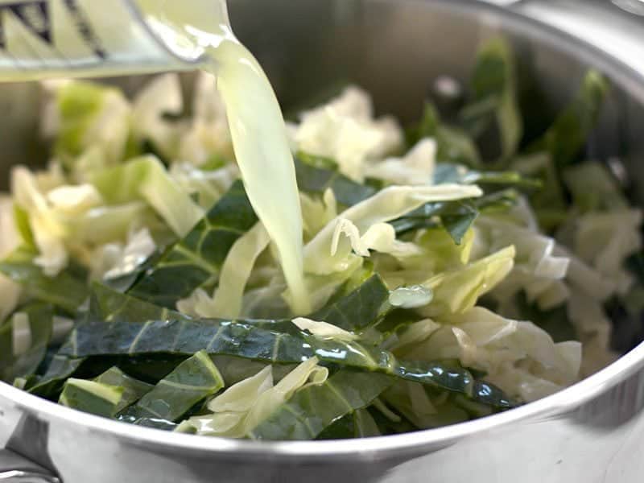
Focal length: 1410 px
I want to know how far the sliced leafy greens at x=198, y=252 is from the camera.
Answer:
approximately 56.0 centimetres
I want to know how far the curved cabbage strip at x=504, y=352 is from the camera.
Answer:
approximately 52.7 centimetres
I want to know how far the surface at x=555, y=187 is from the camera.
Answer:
approximately 67.9 centimetres
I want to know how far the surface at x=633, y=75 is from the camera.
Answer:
approximately 63.7 centimetres
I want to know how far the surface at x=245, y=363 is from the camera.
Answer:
approximately 51.2 centimetres
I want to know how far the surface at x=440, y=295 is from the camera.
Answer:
approximately 54.0 centimetres
